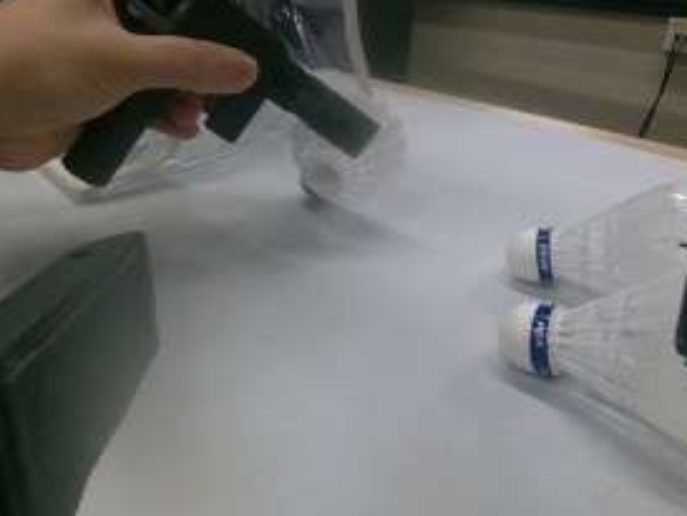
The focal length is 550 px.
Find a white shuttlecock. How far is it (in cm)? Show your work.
Position in the image: (602, 343)
Edge pixels: (611, 403), (671, 278)
Apparent size = sqrt((671 - 611)**2 + (403 - 278)**2) = 139 px
Physical size ~ 4.5 cm
Distance from the camera = focal length * physical size / apparent size = 550 * 4.5 / 139 = 17.8 cm
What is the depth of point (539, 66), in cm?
153.7
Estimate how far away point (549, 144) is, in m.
0.446
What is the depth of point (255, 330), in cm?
22.9
